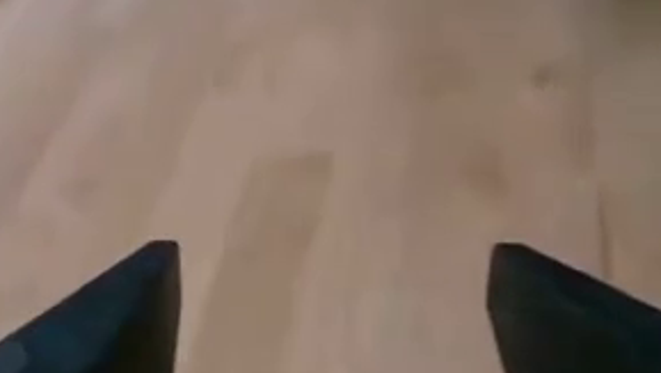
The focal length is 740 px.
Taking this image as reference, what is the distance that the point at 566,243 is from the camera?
36.9 centimetres

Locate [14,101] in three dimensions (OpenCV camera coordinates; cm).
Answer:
(-22.5, -6.0, 50.7)

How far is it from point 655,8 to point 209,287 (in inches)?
12.70

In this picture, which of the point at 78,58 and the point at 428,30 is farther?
the point at 78,58

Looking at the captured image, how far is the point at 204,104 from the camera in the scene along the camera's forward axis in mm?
475

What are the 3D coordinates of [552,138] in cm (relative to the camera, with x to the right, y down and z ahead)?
(11.9, -2.6, 41.3)

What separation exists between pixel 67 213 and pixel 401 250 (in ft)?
0.650

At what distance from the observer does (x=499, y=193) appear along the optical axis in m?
0.395

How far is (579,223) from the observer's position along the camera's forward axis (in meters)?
0.375

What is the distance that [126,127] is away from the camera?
18.61 inches

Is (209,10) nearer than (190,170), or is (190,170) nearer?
(190,170)

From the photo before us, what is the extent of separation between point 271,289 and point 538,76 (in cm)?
20.4

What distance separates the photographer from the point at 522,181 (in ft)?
1.303

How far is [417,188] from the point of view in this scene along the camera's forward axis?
403 millimetres

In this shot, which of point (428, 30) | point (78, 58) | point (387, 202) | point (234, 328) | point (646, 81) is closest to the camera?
point (234, 328)

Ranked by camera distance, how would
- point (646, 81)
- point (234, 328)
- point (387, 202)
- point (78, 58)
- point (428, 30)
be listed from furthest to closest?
point (78, 58) > point (428, 30) > point (646, 81) > point (387, 202) > point (234, 328)

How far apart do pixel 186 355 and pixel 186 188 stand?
108mm

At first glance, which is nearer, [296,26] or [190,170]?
[190,170]

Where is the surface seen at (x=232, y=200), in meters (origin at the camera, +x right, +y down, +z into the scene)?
(-0.057, 0.008, 0.417)

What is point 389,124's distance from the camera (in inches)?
17.23

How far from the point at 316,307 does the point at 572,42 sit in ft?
0.766

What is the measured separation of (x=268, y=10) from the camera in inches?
20.92

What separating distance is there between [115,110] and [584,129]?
0.953 ft
